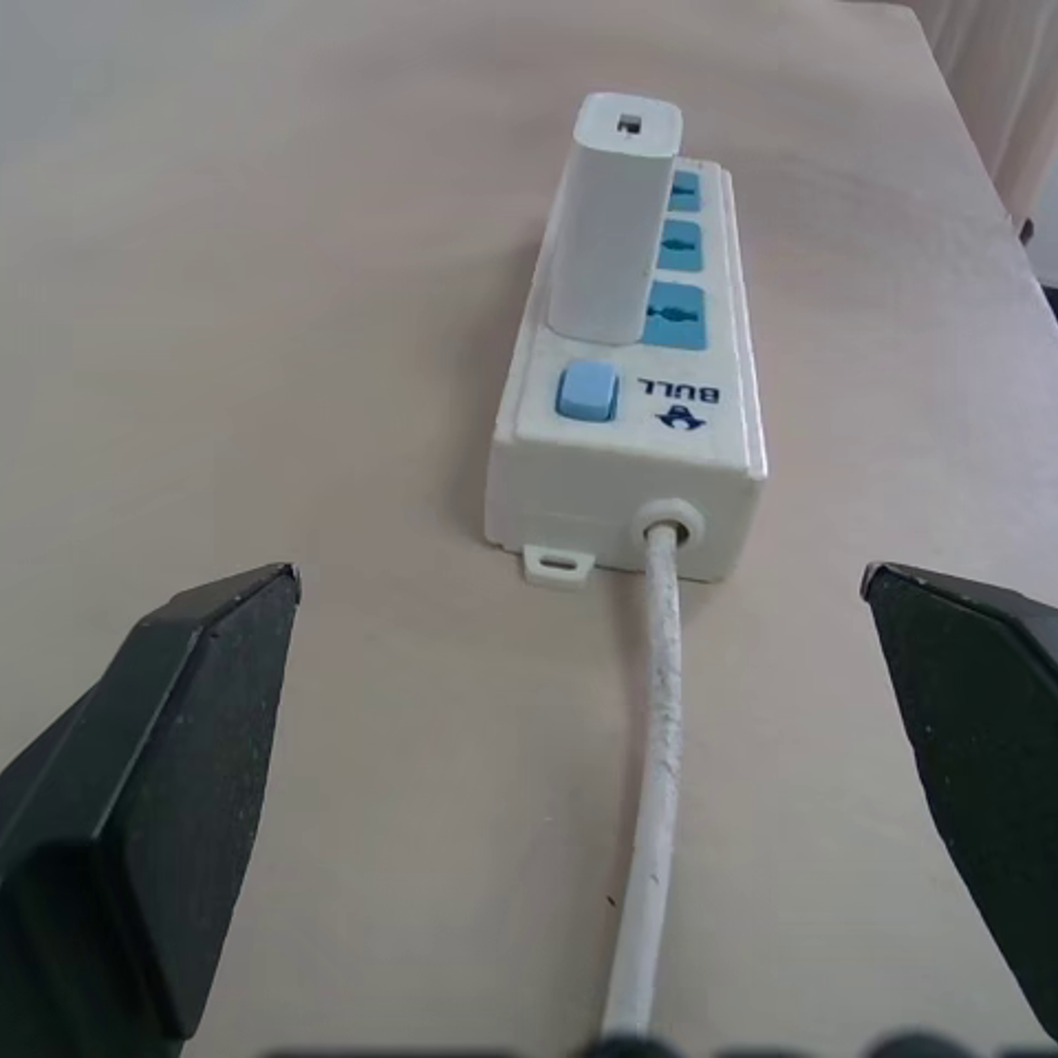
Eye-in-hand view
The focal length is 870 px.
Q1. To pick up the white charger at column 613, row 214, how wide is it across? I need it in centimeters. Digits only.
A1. 2

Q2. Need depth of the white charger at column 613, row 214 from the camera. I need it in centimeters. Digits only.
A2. 18

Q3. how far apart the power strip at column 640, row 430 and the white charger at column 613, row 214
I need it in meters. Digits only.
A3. 0.04

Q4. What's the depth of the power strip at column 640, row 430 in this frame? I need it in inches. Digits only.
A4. 7

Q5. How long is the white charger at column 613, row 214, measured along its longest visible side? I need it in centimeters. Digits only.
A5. 5

